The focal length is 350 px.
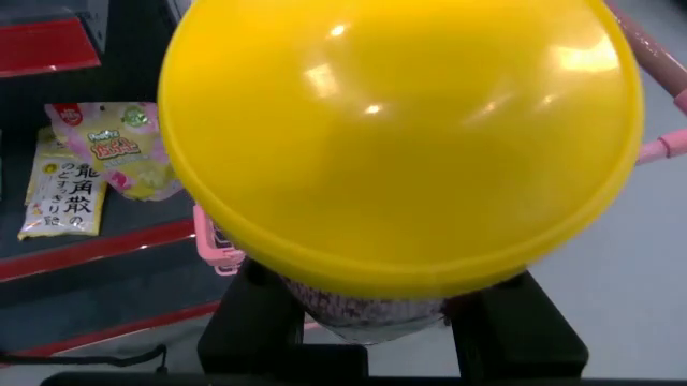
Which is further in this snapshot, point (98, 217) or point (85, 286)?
point (85, 286)

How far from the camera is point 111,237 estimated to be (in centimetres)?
65.3

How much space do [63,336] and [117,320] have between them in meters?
0.13

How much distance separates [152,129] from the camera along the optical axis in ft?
1.84

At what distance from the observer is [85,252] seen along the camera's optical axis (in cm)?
65.5

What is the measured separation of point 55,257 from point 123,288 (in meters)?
0.39

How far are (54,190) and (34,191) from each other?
0.04m

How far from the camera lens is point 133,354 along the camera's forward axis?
1051 mm

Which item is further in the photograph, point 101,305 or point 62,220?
point 101,305

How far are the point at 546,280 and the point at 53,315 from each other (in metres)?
1.48

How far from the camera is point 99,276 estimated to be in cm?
100.1

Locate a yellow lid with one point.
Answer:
(397, 139)

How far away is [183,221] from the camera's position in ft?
2.21

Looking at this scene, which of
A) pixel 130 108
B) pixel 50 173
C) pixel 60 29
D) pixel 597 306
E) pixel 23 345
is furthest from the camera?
pixel 597 306

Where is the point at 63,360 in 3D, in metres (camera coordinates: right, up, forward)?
(-0.765, -0.456, 0.968)

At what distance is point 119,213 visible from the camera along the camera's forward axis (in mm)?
669

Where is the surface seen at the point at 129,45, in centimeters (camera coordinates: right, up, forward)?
(-39.4, 27.9, 64.8)

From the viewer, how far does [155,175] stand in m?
0.64
